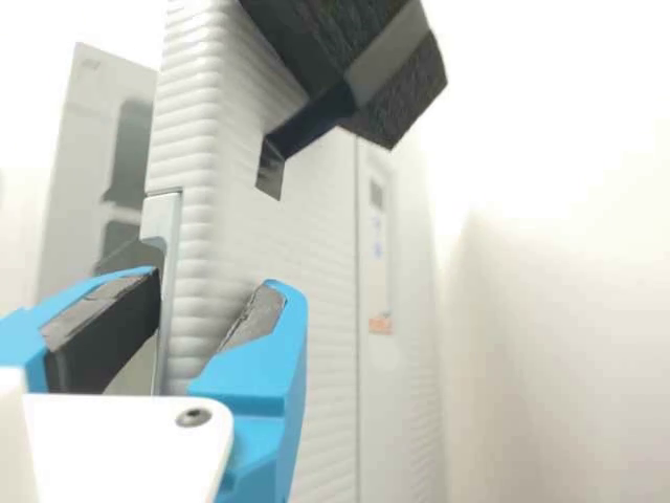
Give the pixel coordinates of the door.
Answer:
(199, 252)

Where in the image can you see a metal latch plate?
(161, 218)

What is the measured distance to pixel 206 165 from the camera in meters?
0.13
